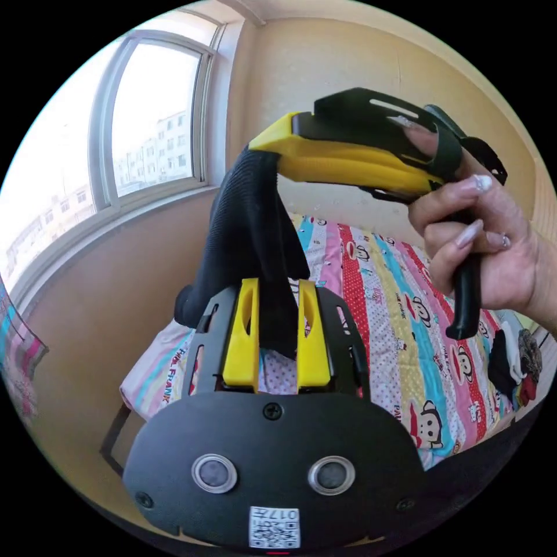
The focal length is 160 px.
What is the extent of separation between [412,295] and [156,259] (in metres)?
1.53

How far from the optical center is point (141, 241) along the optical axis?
70.1 centimetres

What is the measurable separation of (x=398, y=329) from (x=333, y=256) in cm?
58.9

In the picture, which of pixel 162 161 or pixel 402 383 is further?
pixel 162 161

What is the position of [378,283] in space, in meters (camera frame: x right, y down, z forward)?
(0.547, -0.003, 0.813)

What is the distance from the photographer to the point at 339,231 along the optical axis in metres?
1.29

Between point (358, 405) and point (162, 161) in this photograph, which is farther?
point (162, 161)

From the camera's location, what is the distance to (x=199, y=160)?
3.549 ft

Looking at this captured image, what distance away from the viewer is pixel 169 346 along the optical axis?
41.0 centimetres

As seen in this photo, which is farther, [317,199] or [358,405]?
[317,199]

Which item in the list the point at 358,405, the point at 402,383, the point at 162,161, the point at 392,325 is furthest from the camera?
the point at 162,161

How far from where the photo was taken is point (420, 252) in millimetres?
1218

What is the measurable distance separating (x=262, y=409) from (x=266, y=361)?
0.42m

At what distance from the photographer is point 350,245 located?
113.1cm

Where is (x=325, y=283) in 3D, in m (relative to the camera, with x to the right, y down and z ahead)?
(0.224, -0.002, 0.786)

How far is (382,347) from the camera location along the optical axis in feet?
1.70

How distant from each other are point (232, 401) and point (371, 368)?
0.56 m

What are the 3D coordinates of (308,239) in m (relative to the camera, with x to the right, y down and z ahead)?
(0.210, -0.313, 1.137)

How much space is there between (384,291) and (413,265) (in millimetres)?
626

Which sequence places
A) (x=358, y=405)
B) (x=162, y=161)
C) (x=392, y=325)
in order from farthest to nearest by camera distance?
1. (x=162, y=161)
2. (x=392, y=325)
3. (x=358, y=405)

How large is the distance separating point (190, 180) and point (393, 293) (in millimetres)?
1671

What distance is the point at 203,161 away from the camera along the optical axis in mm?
1094

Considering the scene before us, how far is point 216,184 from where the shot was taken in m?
1.24
